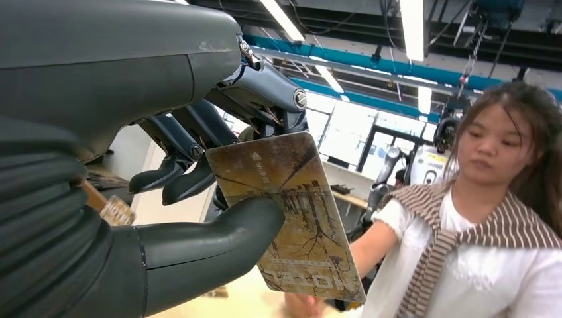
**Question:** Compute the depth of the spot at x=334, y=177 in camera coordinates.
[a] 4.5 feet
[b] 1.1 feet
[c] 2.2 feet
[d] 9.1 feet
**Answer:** [d]

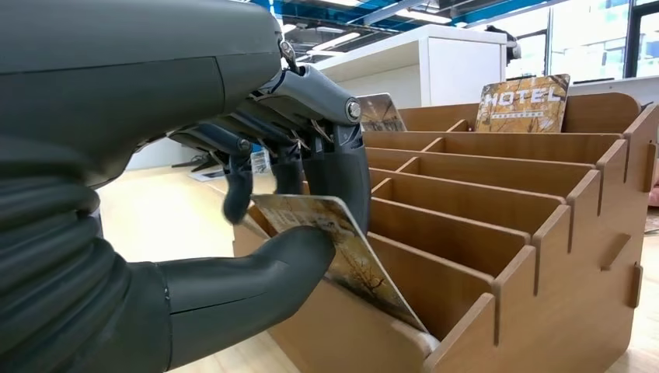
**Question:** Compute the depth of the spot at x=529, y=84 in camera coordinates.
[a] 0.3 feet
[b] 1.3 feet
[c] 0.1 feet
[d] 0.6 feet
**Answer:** [d]

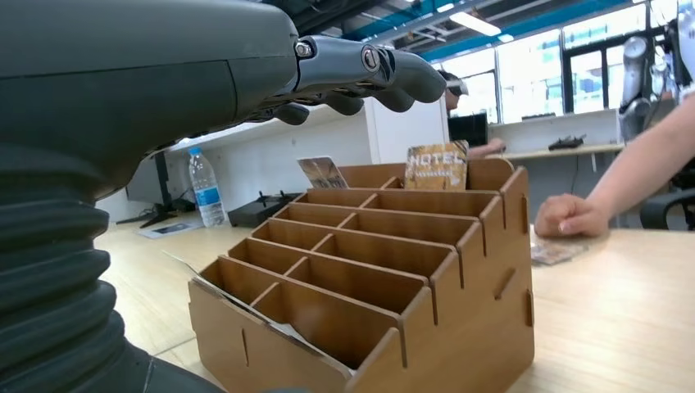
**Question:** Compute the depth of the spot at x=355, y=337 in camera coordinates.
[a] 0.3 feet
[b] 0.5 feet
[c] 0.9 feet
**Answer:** [b]

